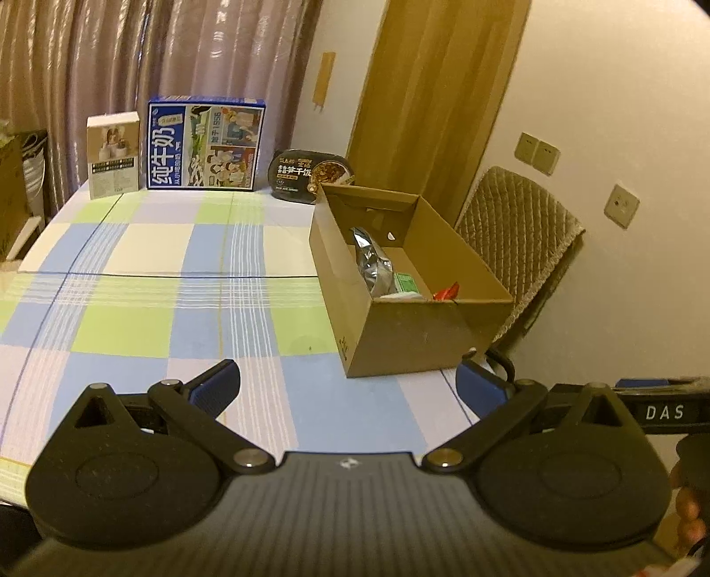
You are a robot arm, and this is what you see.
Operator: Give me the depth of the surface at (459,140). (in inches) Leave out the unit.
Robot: 39.7
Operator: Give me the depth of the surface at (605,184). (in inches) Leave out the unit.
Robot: 25.5
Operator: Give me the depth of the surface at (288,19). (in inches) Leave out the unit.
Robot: 46.6
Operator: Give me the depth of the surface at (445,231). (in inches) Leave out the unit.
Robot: 22.4
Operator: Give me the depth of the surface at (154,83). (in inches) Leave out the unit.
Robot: 45.7
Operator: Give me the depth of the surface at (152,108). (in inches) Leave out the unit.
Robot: 22.4
